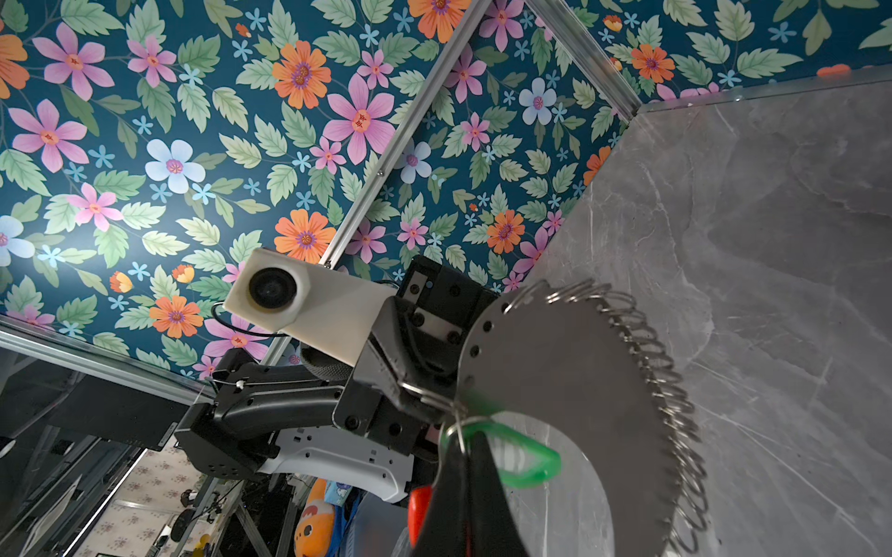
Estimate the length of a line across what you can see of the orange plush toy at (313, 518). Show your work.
True size: about 9.2 cm
Opposite edges: (301, 516), (334, 523)
Size in pixels = sqrt((334 - 301)^2 + (523 - 516)^2) = 34 px
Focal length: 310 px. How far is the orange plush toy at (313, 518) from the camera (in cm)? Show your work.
Distance from the camera = focal length * true size / size in pixels = 310 * 9.2 / 34 = 83.9 cm
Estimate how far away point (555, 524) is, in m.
0.411
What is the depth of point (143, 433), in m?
0.733
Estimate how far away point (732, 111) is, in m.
0.487
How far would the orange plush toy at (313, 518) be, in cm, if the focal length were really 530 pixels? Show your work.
Distance from the camera = focal length * true size / size in pixels = 530 * 9.2 / 34 = 143.4 cm
